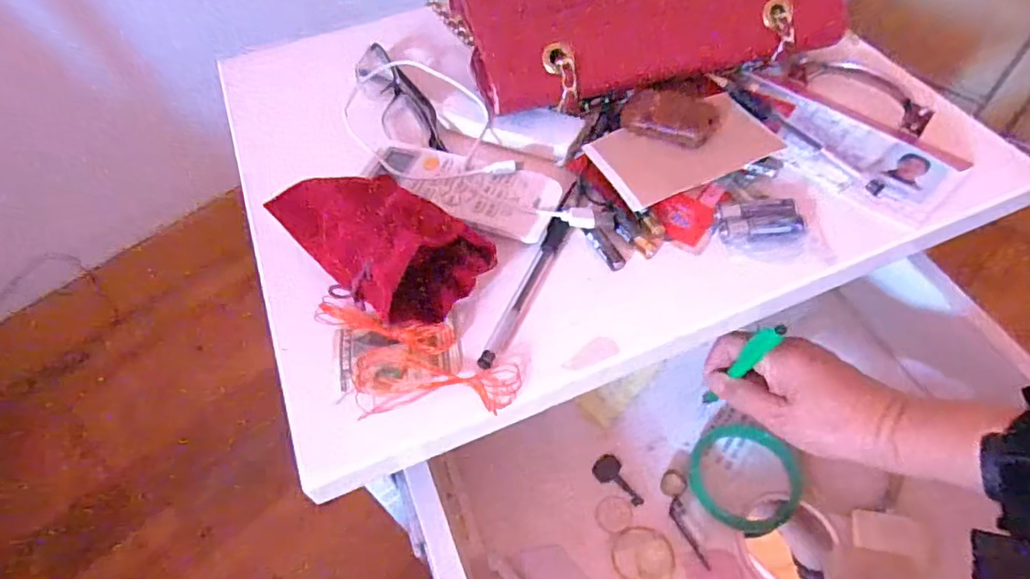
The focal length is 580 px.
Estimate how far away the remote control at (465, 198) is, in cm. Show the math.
Edge pixels: (379, 150), (548, 225)
Real span parallel to the image plane ~ 11.5 cm
Span in pixels = sqrt((548 - 379)**2 + (225 - 150)**2) = 185 px
Distance = focal length * real span / span in pixels = 580 * 11.5 / 185 = 36.1 cm
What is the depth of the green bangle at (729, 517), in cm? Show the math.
Edge pixels: (687, 480), (803, 480)
Real span parallel to the image plane ~ 8.4 cm
Span in pixels = 803 - 687 = 116 px
Distance = focal length * real span / span in pixels = 580 * 8.4 / 116 = 42.0 cm
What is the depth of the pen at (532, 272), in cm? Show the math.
Edge pixels: (577, 181), (480, 369)
Real span parallel to the image plane ~ 12.2 cm
Span in pixels = sqrt((577 - 480)**2 + (369 - 181)**2) = 212 px
Distance = focal length * real span / span in pixels = 580 * 12.2 / 212 = 33.4 cm
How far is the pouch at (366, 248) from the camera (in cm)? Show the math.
Edge pixels: (292, 185), (453, 307)
Real span parallel to the image plane ~ 11.0 cm
Span in pixels = sqrt((453 - 292)**2 + (307 - 185)**2) = 202 px
Distance = focal length * real span / span in pixels = 580 * 11.0 / 202 = 31.6 cm
